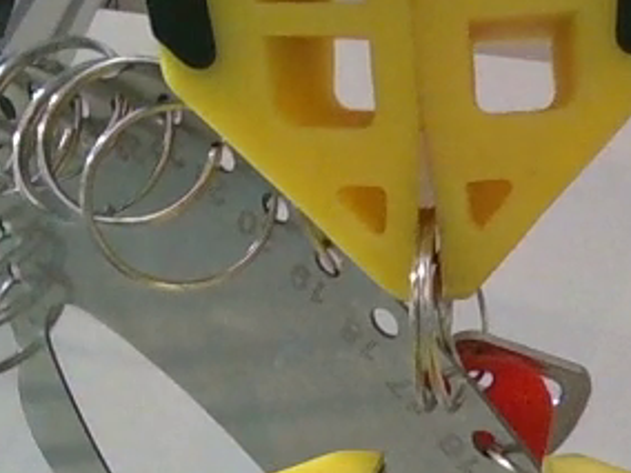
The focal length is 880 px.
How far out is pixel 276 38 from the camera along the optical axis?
87 millimetres

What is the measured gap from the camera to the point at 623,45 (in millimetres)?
78

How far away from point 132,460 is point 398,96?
0.855 feet

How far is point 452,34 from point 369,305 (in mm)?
57

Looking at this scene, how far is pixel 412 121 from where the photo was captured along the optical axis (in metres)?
0.09

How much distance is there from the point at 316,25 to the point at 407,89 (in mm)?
11

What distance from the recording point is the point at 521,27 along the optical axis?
0.08 metres

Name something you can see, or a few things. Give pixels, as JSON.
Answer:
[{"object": "metal strip", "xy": [281, 385]}]

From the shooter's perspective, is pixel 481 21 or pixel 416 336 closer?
pixel 481 21

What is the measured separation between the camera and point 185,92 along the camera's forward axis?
0.295ft

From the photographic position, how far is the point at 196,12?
8.5cm

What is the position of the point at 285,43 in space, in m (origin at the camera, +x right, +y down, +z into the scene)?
(-0.003, -0.019, 0.088)

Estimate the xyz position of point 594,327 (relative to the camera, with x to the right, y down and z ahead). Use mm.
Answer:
(130, 43, 396)

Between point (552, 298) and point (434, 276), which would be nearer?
point (434, 276)

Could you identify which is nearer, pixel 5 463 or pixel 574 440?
pixel 5 463

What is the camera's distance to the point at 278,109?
3.51 inches

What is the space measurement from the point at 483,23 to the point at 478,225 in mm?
22

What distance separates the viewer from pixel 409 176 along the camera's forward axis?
8.9 cm
